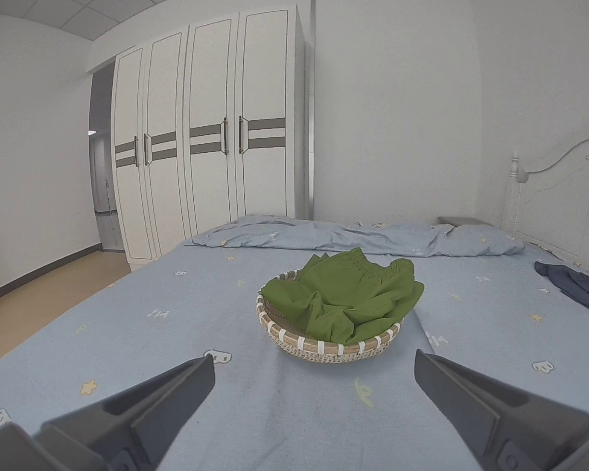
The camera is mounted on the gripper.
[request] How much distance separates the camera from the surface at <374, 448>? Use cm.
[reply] 17.8
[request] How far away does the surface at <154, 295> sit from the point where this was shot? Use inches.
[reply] 21.9
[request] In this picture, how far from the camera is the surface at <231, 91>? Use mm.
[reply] 1315
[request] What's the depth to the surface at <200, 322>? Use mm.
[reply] 443
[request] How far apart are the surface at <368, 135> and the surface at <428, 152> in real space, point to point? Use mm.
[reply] 540
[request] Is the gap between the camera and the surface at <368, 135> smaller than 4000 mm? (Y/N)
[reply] Y
